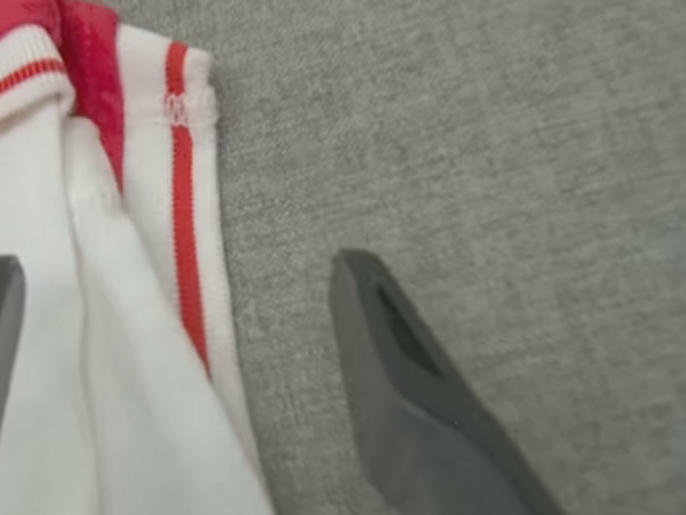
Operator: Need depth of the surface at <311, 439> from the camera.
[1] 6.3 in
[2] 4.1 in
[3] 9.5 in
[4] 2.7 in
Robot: 2
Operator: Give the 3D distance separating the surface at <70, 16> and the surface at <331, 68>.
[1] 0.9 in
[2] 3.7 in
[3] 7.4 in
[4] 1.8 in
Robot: 4
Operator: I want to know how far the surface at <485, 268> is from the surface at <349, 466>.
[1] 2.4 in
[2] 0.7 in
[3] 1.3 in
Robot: 3
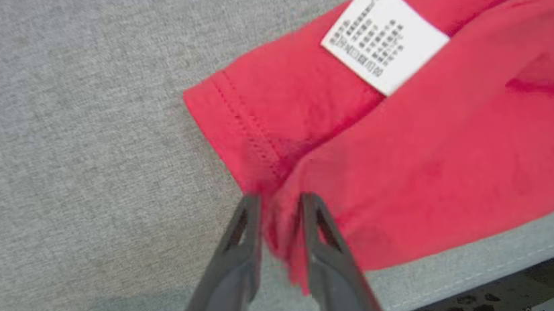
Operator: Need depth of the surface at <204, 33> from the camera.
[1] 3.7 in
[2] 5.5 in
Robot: 2
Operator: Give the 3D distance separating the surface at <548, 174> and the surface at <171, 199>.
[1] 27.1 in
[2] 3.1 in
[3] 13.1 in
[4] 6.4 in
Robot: 4
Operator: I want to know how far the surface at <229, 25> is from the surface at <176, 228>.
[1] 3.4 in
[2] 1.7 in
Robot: 1
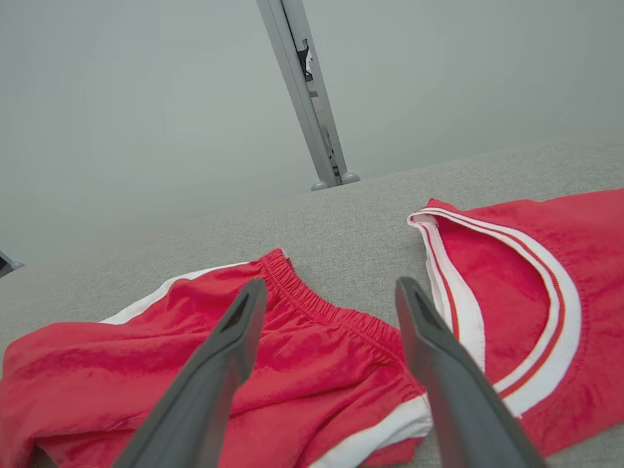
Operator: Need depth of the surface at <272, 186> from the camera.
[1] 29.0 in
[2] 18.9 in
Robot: 1
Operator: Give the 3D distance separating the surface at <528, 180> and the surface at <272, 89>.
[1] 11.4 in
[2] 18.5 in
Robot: 2
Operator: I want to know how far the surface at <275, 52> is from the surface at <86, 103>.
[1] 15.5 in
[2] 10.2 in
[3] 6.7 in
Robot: 1
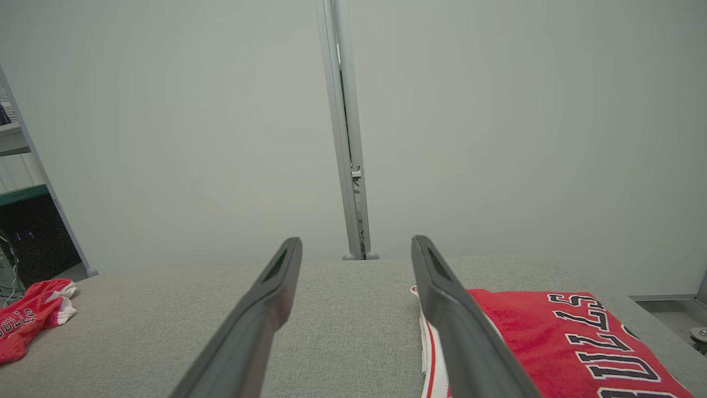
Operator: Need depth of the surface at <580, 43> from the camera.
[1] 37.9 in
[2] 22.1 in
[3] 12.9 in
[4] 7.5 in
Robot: 2
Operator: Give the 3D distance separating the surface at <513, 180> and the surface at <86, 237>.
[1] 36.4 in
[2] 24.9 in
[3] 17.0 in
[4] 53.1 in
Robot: 4
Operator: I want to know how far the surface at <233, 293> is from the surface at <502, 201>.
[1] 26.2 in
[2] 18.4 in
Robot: 1
